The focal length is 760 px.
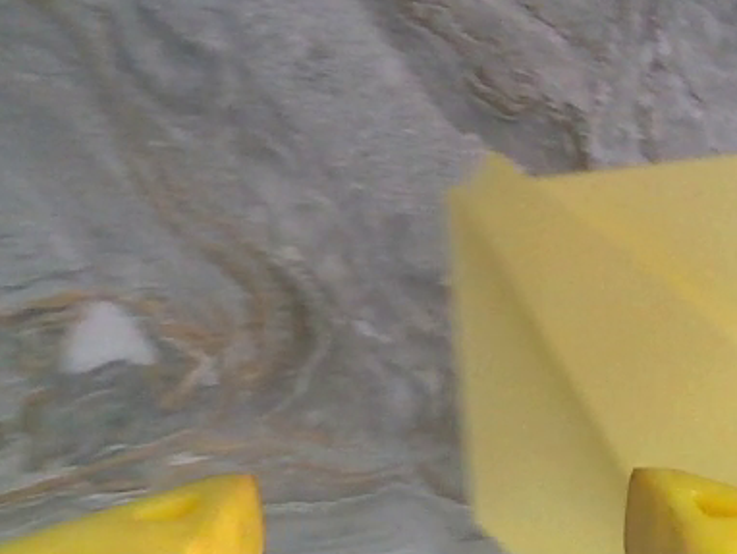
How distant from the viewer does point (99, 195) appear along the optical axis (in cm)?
20.0

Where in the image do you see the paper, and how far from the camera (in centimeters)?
[653, 344], 16.7 centimeters

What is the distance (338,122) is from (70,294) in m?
0.097

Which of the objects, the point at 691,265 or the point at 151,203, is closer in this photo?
the point at 691,265

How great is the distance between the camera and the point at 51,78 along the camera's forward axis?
0.196 metres

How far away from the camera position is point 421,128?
0.859 feet

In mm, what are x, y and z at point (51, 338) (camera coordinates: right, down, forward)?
(-77, 15, 191)

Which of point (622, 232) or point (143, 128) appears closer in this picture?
point (622, 232)

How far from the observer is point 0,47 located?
19.0cm

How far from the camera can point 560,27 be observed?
309mm

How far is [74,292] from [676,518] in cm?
15.9

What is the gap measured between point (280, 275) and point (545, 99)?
141mm

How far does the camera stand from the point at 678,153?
34.8cm

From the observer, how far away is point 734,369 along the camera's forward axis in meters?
0.163

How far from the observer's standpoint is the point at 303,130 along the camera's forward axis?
235 mm

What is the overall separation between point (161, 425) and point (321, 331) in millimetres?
53

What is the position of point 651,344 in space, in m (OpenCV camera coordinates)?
(0.064, 0.015, 0.168)

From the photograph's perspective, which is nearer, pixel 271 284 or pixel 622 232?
pixel 622 232
